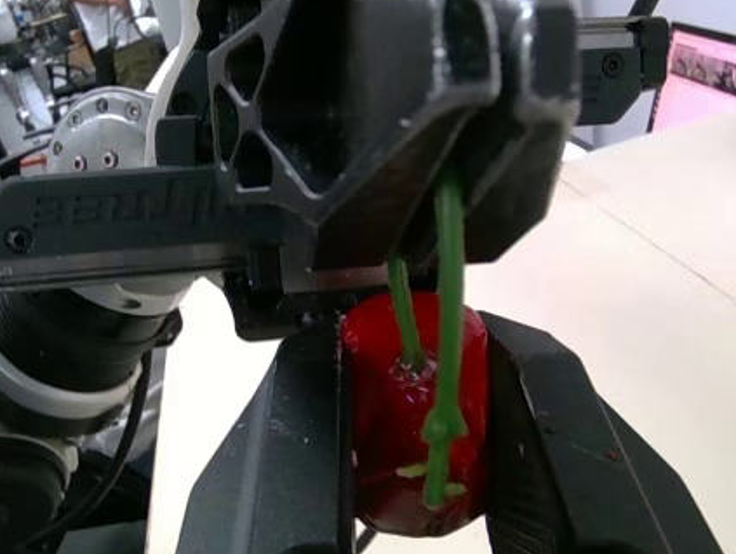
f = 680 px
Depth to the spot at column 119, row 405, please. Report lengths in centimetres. It's roughly 26.4 cm from the lens.
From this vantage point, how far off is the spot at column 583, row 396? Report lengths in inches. The depth is 2.8 in.
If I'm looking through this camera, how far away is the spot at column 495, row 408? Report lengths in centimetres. It's 7.8 cm away.
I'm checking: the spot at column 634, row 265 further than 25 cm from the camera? yep
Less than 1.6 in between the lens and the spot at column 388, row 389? nope
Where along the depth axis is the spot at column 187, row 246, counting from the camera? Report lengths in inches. Roughly 4.0 in.
